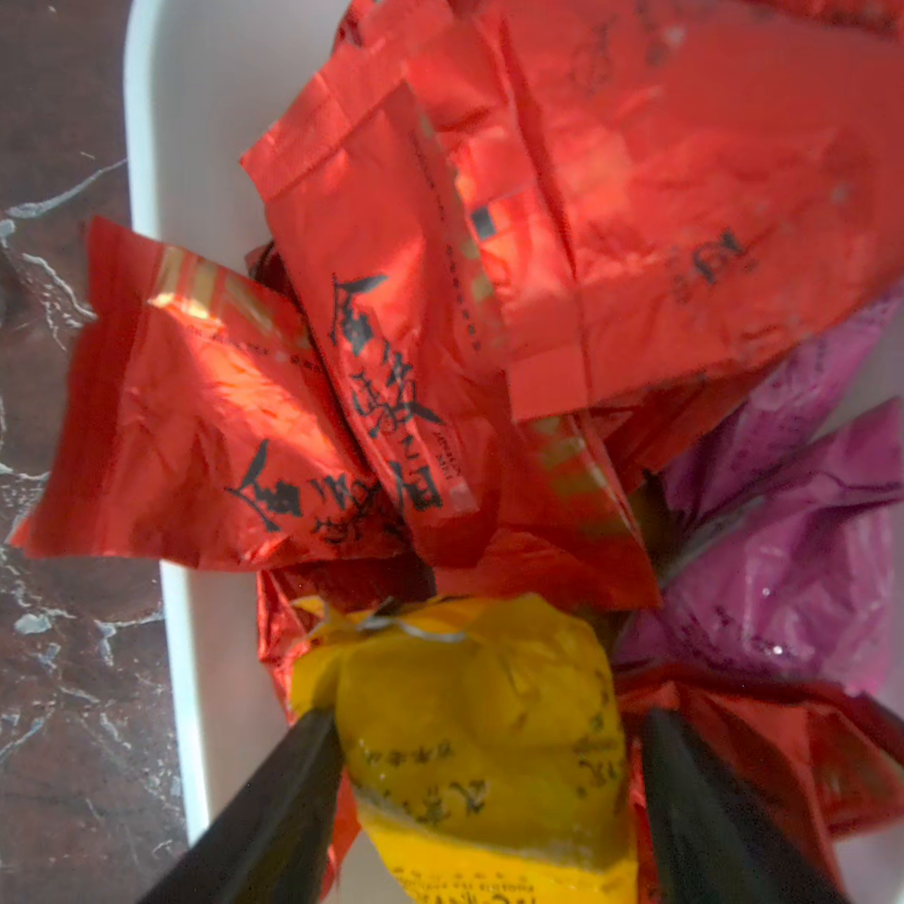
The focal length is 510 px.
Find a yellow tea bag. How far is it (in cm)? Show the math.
Position in the image: (481, 704)
Opposite edges: (345, 762), (626, 747)
Apparent size = sqrt((626 - 345)**2 + (762 - 747)**2) = 281 px
Physical size ~ 4.6 cm
Distance = focal length * physical size / apparent size = 510 * 4.6 / 281 = 8.3 cm
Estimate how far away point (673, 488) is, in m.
0.107
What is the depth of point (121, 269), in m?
0.091
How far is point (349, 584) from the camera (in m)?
0.128
